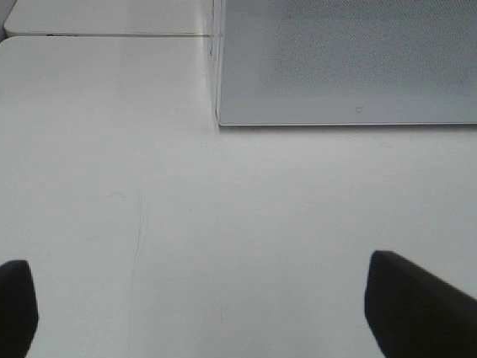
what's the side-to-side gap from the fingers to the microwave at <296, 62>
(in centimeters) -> 10.8 cm to the right
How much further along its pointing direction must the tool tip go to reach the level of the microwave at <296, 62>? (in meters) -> 0.387 m
